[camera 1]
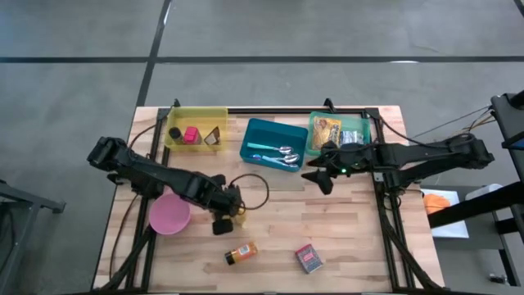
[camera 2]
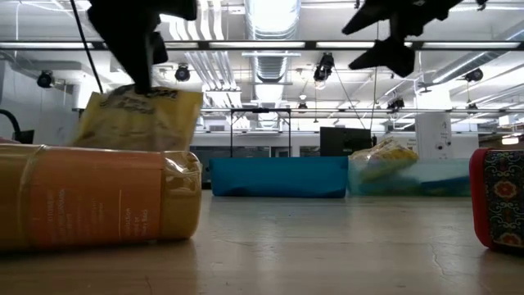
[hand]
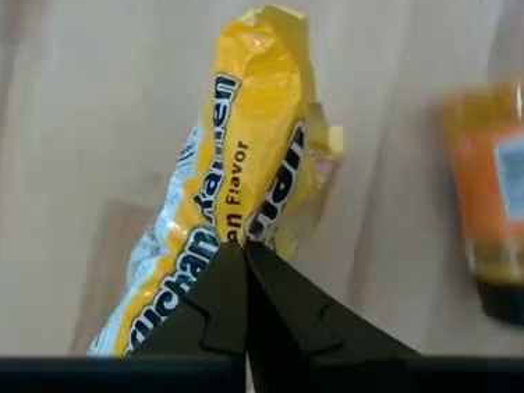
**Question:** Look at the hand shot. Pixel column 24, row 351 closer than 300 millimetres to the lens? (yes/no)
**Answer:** Yes

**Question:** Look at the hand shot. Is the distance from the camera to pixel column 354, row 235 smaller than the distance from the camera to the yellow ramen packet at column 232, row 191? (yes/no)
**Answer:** No

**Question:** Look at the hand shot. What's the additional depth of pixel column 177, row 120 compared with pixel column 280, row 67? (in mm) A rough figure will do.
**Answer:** About 107 millimetres

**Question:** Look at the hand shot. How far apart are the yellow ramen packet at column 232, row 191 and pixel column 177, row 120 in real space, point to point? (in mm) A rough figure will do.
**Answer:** About 120 millimetres

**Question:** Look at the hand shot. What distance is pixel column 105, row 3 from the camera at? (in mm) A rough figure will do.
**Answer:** About 207 millimetres

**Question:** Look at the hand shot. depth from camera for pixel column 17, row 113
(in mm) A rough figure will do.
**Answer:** About 204 millimetres

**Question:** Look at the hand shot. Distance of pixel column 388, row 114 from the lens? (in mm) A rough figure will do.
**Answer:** About 236 millimetres

